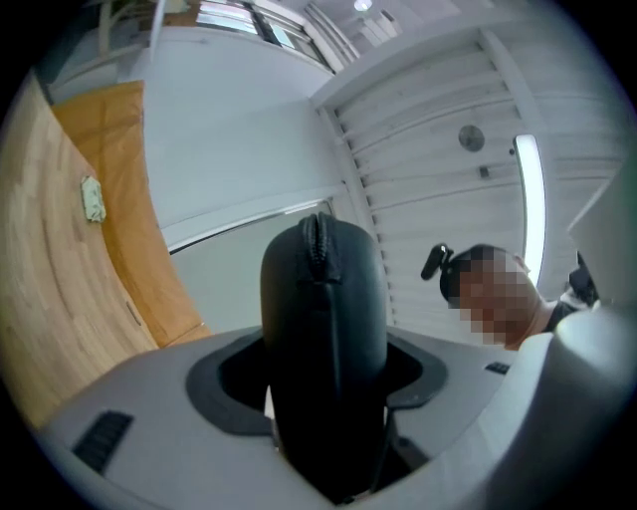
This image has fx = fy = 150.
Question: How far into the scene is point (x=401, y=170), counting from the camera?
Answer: 130.7 cm

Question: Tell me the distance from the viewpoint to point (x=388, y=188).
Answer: 148.3 cm

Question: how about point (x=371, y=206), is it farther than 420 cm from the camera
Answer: No

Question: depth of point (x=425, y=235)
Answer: 142.4 cm

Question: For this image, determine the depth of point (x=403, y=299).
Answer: 192.3 cm

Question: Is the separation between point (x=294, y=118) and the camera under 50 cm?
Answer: No

